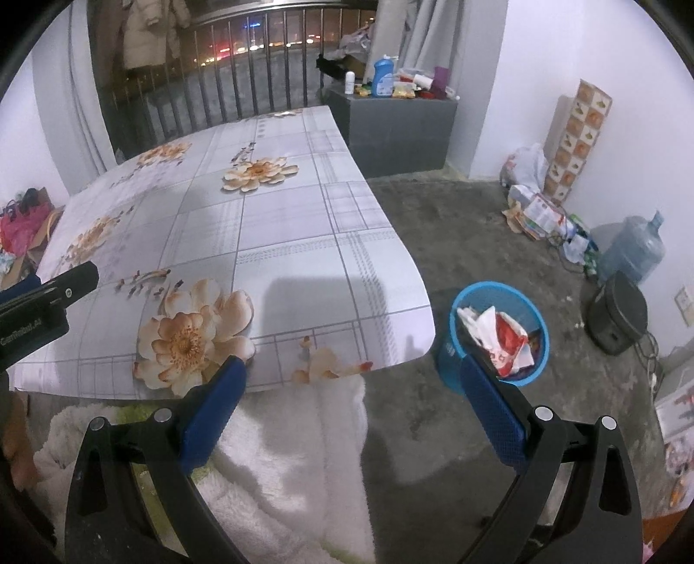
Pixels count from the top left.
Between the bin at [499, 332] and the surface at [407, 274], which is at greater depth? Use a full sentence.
Measured from the camera, the farther of the bin at [499, 332] and the surface at [407, 274] is the bin at [499, 332].
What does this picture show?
A gripper's view of a cluttered room with a flower-patterned tabletop, a blue bin on a grey floor, and a railing at the back with city lights beyond it.
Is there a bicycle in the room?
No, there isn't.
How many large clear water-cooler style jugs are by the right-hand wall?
There is one large clear jug by the right-hand wall.
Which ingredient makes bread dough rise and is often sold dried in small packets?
Yeast
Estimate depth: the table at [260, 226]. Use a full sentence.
The image puts the table at [260, 226] at a depth of 275mm.
